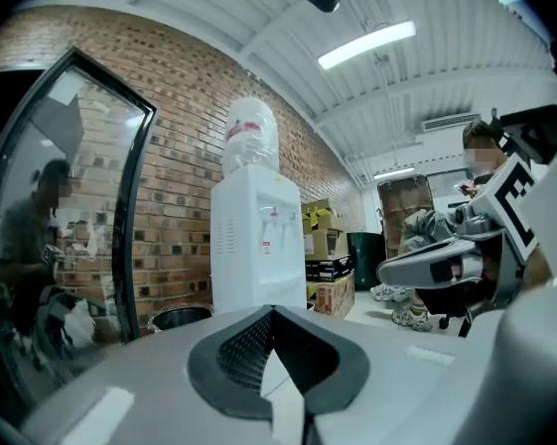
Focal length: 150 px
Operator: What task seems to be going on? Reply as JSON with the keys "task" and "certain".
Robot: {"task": "unclear; the gripper is facing a room and not clearly handling any object", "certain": false}
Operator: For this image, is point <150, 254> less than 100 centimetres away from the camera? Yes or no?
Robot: Yes.
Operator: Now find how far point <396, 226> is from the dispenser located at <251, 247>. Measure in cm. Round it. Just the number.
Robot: 125
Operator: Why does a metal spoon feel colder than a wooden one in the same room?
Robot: Metal conducts heat away from your hand faster than wood does.
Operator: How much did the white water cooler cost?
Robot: Can't tell from the photo.
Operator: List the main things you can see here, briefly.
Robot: Water cooler with bottle, brick wall, stacked boxes, dark-framed glass panel, ceiling lights, seated person, gripper.
